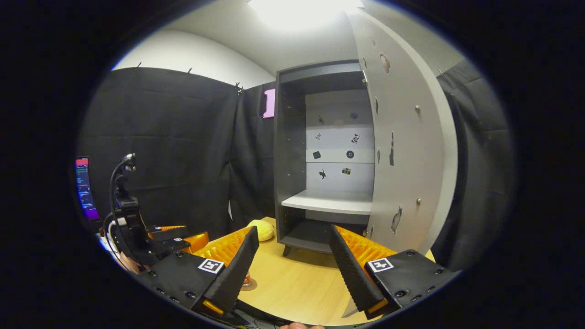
[request] How far off is the cabinet near (292,160) from whoever took this picture?
[reply] About 66.6 cm
[request] What is the distance between the camera and the spot at pixel (329,88)?
[reply] About 64.4 cm
[request] How far does the cabinet near (292,160) sit from the spot at pixel (358,66)?
[reply] About 56.5 cm
[request] How far is the spot at pixel (345,244) from where the picture was taken?
[reply] About 10.0 cm
[request] From the camera, how far is the spot at pixel (373,183)?
[reply] About 68.0 cm
[request] I want the one farther from the camera, the spot at pixel (199,212) or the spot at pixel (361,248).
[reply] The spot at pixel (199,212)
[request] how far the spot at pixel (329,88) from the spot at pixel (361,248)
[reply] About 78.5 cm
